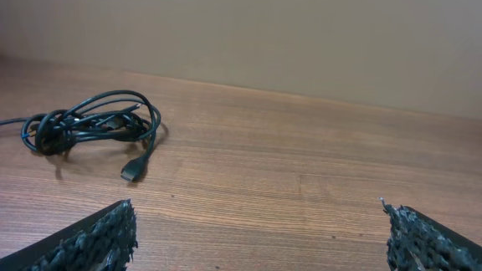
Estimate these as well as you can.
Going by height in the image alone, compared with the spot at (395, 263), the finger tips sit higher.
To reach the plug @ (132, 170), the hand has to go left.
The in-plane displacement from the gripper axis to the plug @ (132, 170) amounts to 164 millimetres to the left and 125 millimetres down.
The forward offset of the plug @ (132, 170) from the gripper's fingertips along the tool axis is 197 millimetres.
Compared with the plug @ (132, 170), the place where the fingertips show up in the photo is lower.
